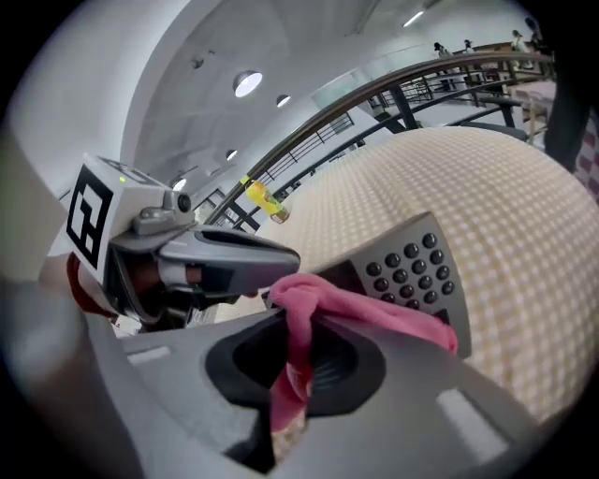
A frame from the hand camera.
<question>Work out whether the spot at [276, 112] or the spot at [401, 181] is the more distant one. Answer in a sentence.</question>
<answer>That would be the spot at [276, 112].</answer>
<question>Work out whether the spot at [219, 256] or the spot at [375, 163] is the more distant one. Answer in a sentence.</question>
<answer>That would be the spot at [375, 163].</answer>
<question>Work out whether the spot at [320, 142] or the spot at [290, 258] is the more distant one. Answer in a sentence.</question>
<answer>That would be the spot at [320, 142].</answer>
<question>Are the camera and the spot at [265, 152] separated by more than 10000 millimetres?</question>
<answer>No</answer>
